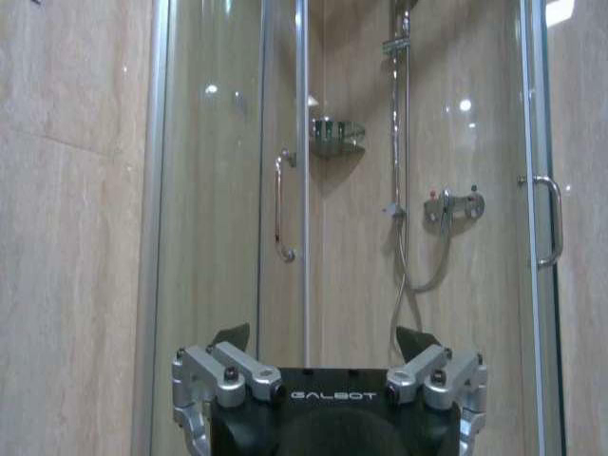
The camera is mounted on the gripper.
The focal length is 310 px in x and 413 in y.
For this photo, is the point at [419, 318] or the point at [51, 48] closer to the camera?
Answer: The point at [51, 48].
does the point at [401, 220] exceed 60 inches in distance from the camera
Answer: No.
If I'm looking through this camera, how far away is the point at [118, 174]?
Answer: 29.7 inches.
what depth is the point at [342, 30] at
Answer: 59.9 inches.
Please verify whether the lens is less than 40 inches from the point at [138, 125].
Answer: Yes.
The point at [172, 70] — depth?
Answer: 33.2 inches.
Please estimate how far the point at [51, 48] lies from the point at [118, 174].
Answer: 8.9 inches.
Can you estimate how far the point at [172, 70] is from the point at [138, 125]?
Answer: 5.9 inches.
